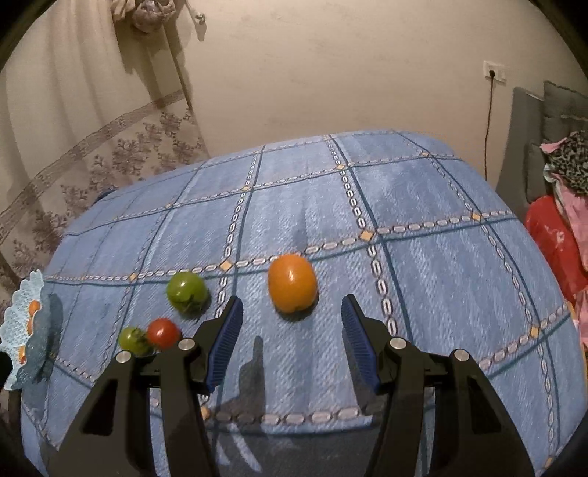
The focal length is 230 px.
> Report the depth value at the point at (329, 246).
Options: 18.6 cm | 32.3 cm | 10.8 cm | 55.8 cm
18.6 cm
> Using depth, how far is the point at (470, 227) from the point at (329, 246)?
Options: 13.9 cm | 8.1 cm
13.9 cm
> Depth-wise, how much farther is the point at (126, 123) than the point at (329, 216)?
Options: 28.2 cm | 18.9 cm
28.2 cm
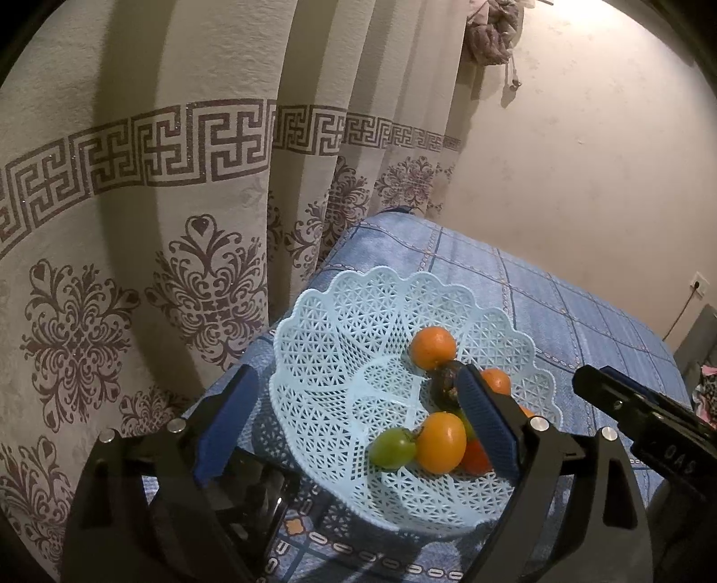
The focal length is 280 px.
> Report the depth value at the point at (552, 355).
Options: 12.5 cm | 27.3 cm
27.3 cm
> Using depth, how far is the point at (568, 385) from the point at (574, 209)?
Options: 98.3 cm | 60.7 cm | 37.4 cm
98.3 cm
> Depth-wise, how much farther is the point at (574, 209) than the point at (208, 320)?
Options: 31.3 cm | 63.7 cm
63.7 cm
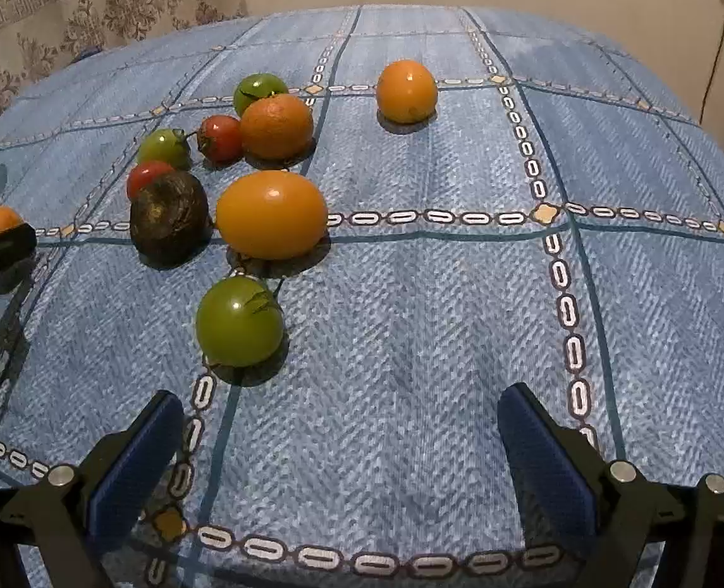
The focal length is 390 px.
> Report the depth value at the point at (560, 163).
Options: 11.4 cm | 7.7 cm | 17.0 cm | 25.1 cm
17.0 cm
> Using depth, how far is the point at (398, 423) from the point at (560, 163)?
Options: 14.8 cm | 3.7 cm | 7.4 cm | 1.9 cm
14.8 cm
